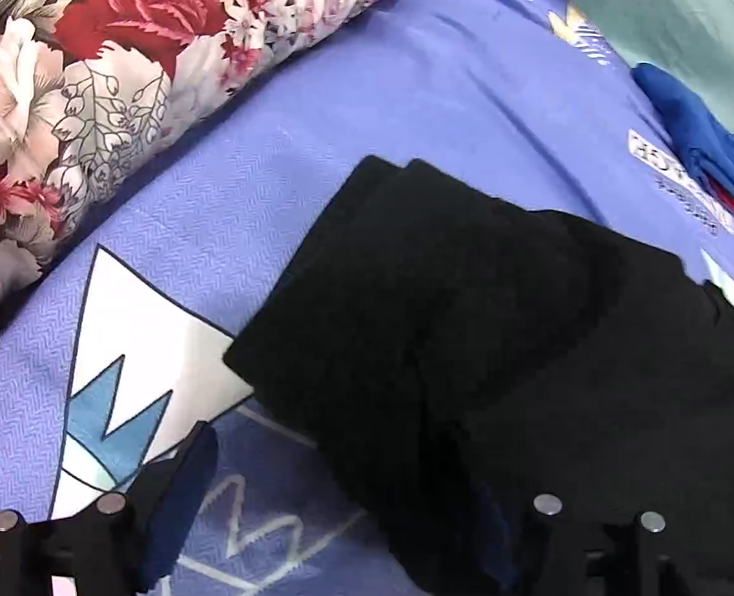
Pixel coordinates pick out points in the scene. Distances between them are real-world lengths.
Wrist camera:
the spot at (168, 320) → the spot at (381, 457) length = 9.4 centimeters.
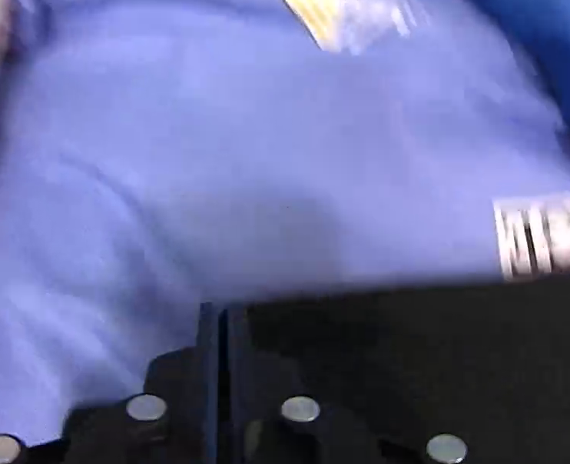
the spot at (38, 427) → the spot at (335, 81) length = 22.9 centimeters.
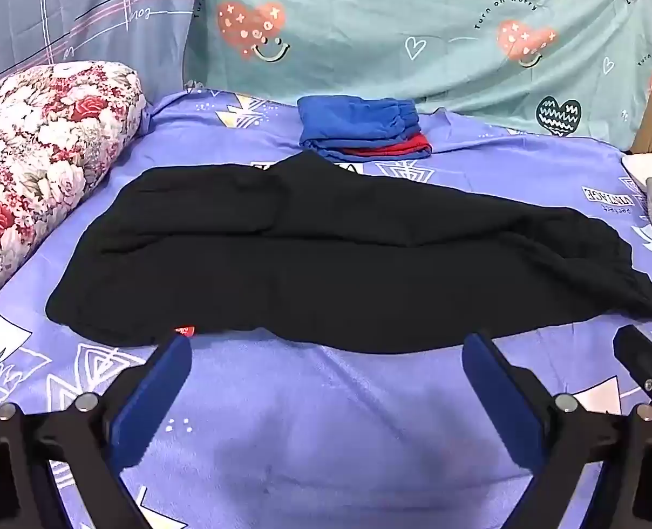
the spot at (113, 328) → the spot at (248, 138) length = 39.6 centimeters.
